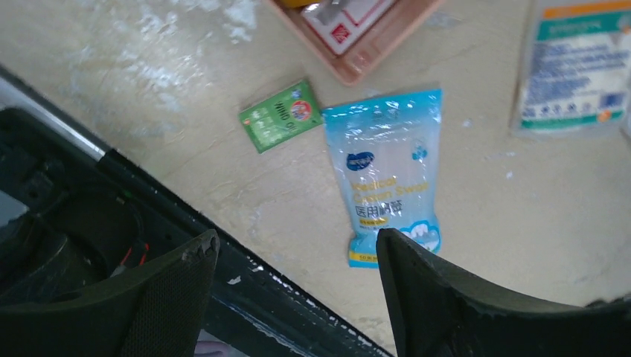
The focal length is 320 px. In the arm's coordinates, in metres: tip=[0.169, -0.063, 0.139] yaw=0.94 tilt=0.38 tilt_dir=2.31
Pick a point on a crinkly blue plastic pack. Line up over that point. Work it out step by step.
Crinkly blue plastic pack: at (382, 129)
Where the gripper would land: (297, 142)
Gap right in the image ≈ 0.068 m
Gap up in the image ≈ 0.012 m
Image right, in the arm's axes = (cos(yaw), sin(yaw)) = (cos(0.94), sin(0.94)) = (0.590, 0.808)
Image up, in the arm's axes = (-sin(yaw), cos(yaw)) = (-0.808, 0.590)
Move = gap right * image right + gap up * image up = 0.068 * (0.590, 0.808) + 0.012 * (-0.808, 0.590) = (0.030, 0.062) m
Goal = tip + move = (0.169, -0.063) + (0.030, 0.062) = (0.199, -0.001) m
Distance to move = sqrt(0.030^2 + 0.062^2) = 0.069 m
Lined up before the move (within 0.02 m)? 0.069 >= 0.02, so no
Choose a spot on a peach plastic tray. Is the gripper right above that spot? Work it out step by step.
Peach plastic tray: at (351, 65)
Where the gripper would land: (297, 142)
Gap right in the image ≈ 0.038 m
Gap up in the image ≈ 0.063 m
Image right, in the arm's axes = (cos(yaw), sin(yaw)) = (cos(0.94), sin(0.94)) = (0.590, 0.808)
Image up, in the arm's axes = (-sin(yaw), cos(yaw)) = (-0.808, 0.590)
Move = gap right * image right + gap up * image up = 0.038 * (0.590, 0.808) + 0.063 * (-0.808, 0.590) = (-0.028, 0.068) m
Goal = tip + move = (0.169, -0.063) + (-0.028, 0.068) = (0.141, 0.005) m
Distance to move = sqrt((-0.028)^2 + 0.068^2) = 0.074 m
Lined up (within 0.02 m)? 0.074 >= 0.02, so no
